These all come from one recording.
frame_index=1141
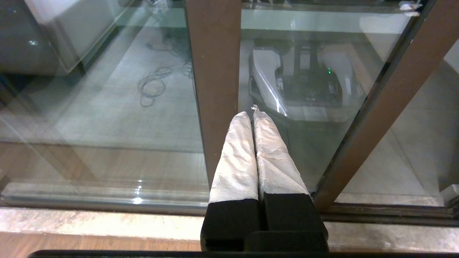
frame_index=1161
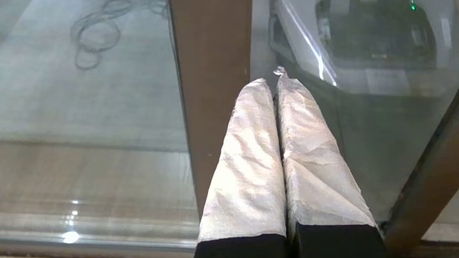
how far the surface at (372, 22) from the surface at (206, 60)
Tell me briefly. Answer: Just about 8.0 in.
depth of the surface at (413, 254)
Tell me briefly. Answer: 38.1 in.
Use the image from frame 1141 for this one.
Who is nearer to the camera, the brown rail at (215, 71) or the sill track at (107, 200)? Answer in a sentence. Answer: I'd say the brown rail.
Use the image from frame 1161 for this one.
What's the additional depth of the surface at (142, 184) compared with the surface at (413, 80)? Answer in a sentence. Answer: I'd say 11.2 in.
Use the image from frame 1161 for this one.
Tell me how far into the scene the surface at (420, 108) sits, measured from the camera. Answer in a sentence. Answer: The camera is 24.2 in from the surface at (420, 108).
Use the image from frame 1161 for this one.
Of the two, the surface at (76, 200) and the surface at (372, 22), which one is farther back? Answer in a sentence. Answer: The surface at (76, 200) sits farther back.
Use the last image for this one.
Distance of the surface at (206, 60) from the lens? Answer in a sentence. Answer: The surface at (206, 60) sits about 18.0 in away.
